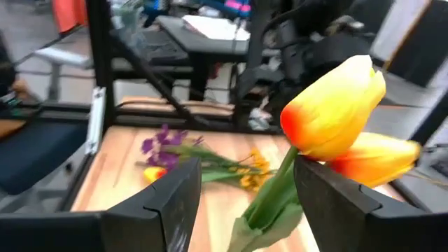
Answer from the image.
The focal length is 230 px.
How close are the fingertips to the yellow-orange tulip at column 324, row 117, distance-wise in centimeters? 4.1 cm.
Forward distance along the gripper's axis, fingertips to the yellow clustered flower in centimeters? 33.1 cm.
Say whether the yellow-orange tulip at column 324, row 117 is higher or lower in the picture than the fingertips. Higher.
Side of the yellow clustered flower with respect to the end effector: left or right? Right.
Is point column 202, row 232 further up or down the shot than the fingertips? Down.
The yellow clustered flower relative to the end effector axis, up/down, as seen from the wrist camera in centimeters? Down 22.8 cm.
